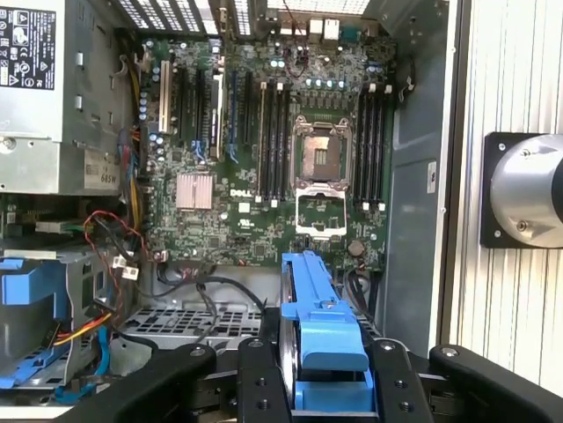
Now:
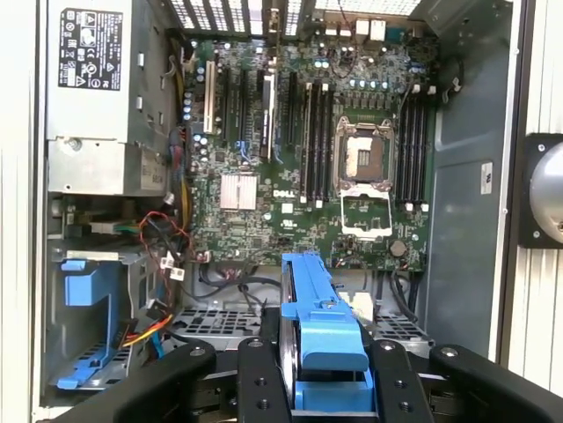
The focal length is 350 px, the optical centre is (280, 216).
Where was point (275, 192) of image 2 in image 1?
[232, 192]
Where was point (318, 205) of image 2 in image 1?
[274, 205]
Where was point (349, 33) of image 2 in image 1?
[304, 33]
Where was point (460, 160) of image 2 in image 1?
[412, 159]
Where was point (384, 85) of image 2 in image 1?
[341, 84]
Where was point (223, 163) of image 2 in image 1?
[180, 163]
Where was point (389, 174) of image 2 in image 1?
[346, 174]
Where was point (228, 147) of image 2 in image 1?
[184, 147]
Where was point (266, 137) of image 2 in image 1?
[214, 137]
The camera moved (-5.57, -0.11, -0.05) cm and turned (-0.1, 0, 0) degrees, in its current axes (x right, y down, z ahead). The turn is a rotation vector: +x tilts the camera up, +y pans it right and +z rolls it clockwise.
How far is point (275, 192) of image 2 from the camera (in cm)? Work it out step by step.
Match in image 1: (232, 192)
Lens distortion: small
Without the rotation = (232, 192) rotated by (0.1, 0, 0) degrees = (232, 191)
Parallax in x = 232 - 275 = -43 px
Pixels from centre = 232 - 280 = -48 px
Depth = (focal length · move right - pixels from centre · move ahead) / parallax = (350 · (-5.57) - (-48) · (-0.05)) / (-43) = (-1949.5 - 2.4) / (-43) = -1951.9 / (-43) = 45.4 cm
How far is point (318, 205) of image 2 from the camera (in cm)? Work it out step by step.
Match in image 1: (274, 205)
Lens distortion: small
Without the rotation = (274, 205) rotated by (0.1, 0, 0) degrees = (274, 204)
Parallax in x = 274 - 318 = -44 px
Pixels from centre = 274 - 280 = -6 px
Depth = (focal length · move right - pixels from centre · move ahead) / parallax = (350 · (-5.57) - (-6) · (-0.05)) / (-44) = (-1949.5 - 0.3) / (-44) = -1949.8 / (-44) = 44.3 cm
